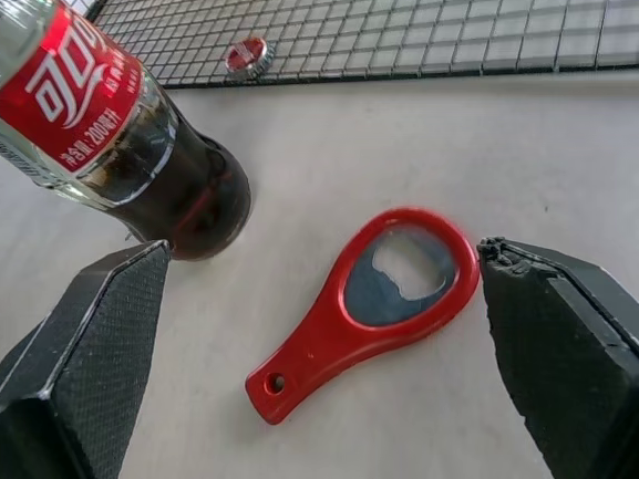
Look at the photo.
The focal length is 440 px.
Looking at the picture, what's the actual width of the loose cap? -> 2.6 centimetres.
